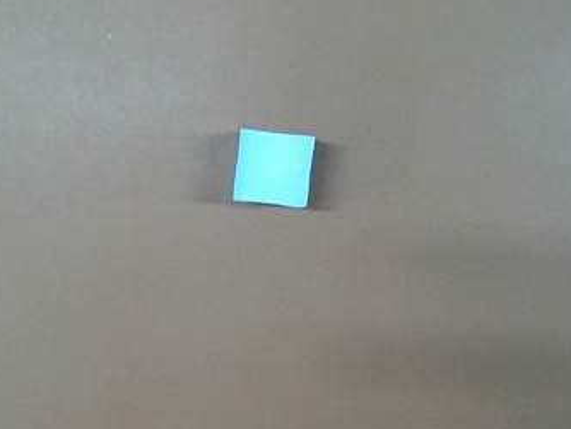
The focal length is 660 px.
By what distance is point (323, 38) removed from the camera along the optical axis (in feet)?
1.950

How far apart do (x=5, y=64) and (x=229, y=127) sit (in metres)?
0.211

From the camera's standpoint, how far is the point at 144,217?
1.982 feet

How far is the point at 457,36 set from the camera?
23.38 inches

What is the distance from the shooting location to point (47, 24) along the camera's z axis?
59.4cm

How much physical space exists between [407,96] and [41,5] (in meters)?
0.333

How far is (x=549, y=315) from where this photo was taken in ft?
1.993

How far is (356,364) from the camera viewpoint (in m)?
0.611

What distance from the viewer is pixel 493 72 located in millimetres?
596

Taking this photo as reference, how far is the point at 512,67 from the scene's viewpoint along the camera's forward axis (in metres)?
0.595

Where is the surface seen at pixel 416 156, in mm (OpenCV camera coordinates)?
(114, -50, 600)

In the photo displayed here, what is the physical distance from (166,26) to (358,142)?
197mm

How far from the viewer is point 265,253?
0.606 m

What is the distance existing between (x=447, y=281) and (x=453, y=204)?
69 mm

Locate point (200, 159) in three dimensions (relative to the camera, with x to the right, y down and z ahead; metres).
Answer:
(-0.077, -0.048, 0.601)

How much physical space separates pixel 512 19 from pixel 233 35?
0.779ft

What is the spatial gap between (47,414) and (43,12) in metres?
0.374

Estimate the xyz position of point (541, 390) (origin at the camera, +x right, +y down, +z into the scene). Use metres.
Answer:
(0.235, 0.162, 0.611)
